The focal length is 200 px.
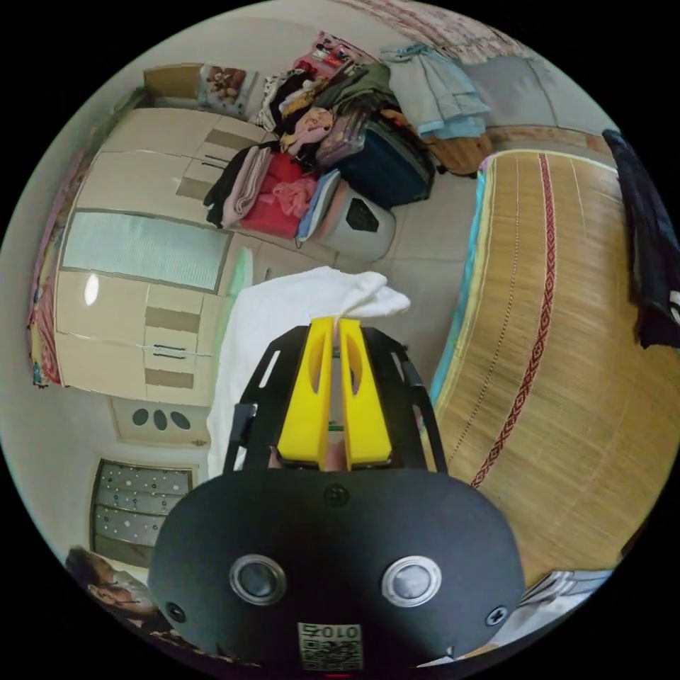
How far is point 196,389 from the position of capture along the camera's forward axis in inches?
61.33

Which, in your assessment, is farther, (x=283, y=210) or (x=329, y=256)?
(x=329, y=256)

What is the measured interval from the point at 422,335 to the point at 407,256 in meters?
0.56

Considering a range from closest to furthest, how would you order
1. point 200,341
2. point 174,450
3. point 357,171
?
point 357,171
point 200,341
point 174,450

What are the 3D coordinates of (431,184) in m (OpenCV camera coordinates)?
(0.607, -1.130, 1.029)

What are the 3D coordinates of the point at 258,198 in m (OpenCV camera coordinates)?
(-0.538, -0.942, 0.989)

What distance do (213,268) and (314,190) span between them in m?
0.95

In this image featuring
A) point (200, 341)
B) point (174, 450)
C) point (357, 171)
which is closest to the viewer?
point (357, 171)

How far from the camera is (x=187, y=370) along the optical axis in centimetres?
145.8

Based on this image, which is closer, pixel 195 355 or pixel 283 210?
pixel 283 210

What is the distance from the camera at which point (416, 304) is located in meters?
1.17

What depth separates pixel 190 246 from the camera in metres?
1.14

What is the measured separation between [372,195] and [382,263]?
52.3 cm

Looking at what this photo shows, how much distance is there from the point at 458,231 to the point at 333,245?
80.9 cm

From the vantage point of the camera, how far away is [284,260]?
1.55m

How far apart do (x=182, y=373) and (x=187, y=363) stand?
0.11 m

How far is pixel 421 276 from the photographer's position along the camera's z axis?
45.22 inches

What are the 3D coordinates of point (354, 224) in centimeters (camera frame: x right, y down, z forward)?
(7.0, -81.0, 116.3)

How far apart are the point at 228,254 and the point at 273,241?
14.67 inches

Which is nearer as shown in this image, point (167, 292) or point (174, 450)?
point (167, 292)

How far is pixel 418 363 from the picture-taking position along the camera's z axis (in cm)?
113.5

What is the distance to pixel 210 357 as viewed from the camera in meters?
1.53

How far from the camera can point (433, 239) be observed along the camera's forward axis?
1072 millimetres
